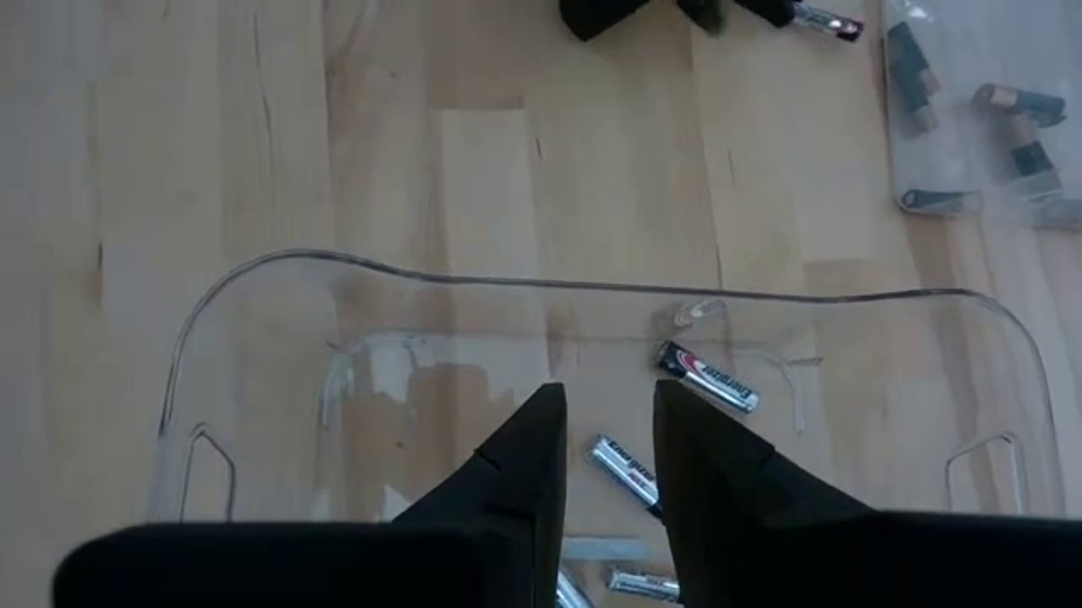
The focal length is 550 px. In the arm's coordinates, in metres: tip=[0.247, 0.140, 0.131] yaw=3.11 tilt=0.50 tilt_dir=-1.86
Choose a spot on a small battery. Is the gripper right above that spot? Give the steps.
Small battery: at (678, 360)
Going straight down, the gripper lands at: (527, 388)
Offset right in the picture: about 0.068 m
Offset up in the picture: about 0.013 m
Picture right, in the arm's axes = (cos(yaw), sin(yaw)) = (cos(3.11), sin(3.11)) = (-1.000, 0.032)
Picture up, in the arm's axes = (-sin(yaw), cos(yaw)) = (-0.032, -1.000)
Move = offset right * picture right + offset up * picture up = 0.068 * (-1.000, 0.032) + 0.013 * (-0.032, -1.000) = (-0.068, -0.011) m
Goal = tip + move = (0.247, 0.140) + (-0.068, -0.011) = (0.179, 0.129) m
Length of the move = sqrt((-0.068)^2 + (-0.011)^2) = 0.069 m
Lined up (within 0.02 m)? 0.069 >= 0.02, so no
